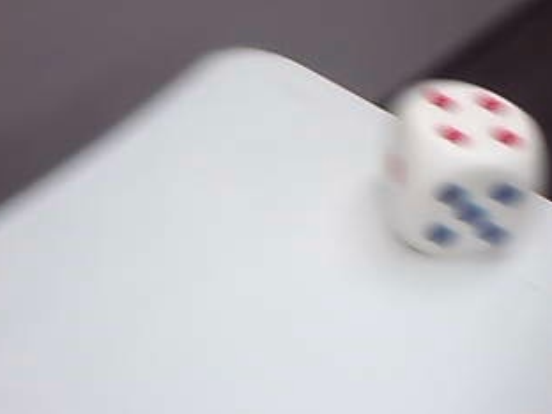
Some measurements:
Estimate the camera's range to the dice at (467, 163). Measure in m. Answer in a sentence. The z-distance from the camera to the dice at (467, 163) is 0.466m.
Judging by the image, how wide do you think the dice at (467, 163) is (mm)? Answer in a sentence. The width of the dice at (467, 163) is 99mm.
